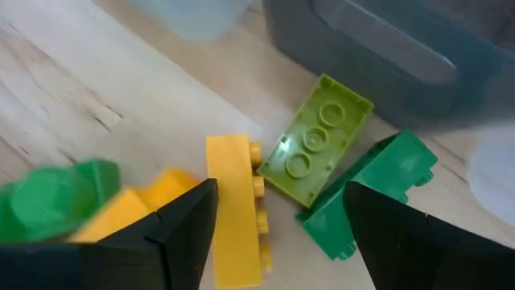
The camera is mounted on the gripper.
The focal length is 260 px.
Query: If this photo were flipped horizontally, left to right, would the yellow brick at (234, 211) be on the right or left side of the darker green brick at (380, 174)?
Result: right
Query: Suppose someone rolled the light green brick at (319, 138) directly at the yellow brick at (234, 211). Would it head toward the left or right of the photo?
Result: left
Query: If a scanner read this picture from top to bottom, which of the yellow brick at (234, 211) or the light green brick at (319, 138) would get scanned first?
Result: the light green brick
